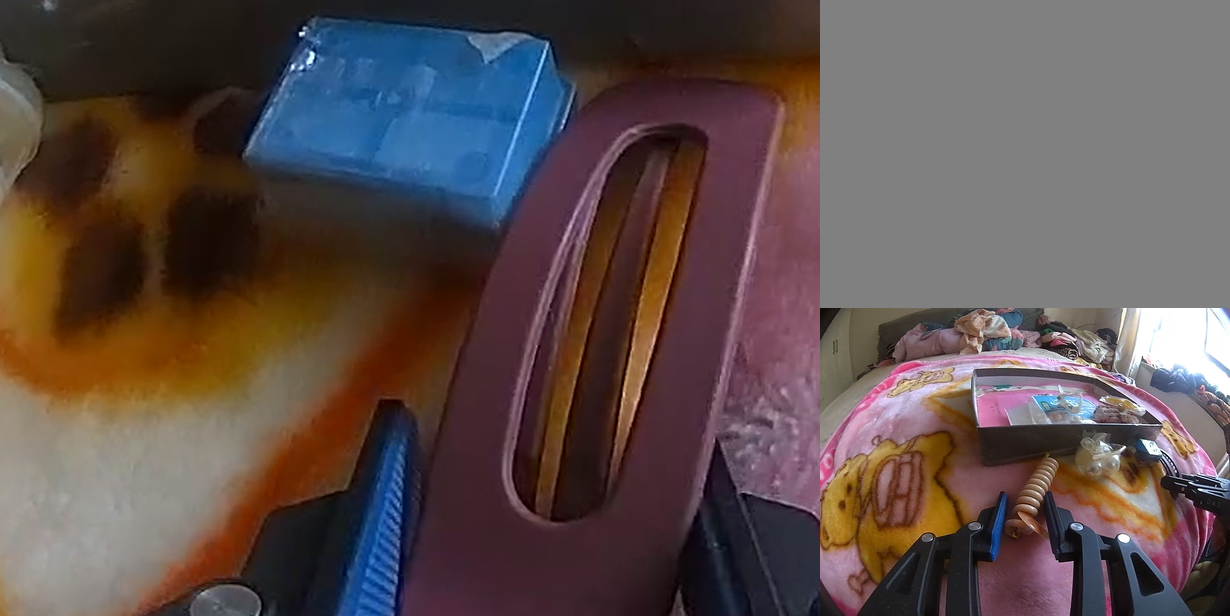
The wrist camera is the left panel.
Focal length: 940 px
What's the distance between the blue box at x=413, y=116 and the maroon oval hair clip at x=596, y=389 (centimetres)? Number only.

5

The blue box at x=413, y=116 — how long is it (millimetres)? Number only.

45

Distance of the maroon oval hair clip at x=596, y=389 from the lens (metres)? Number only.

0.11

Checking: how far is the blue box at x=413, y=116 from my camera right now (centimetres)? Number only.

13

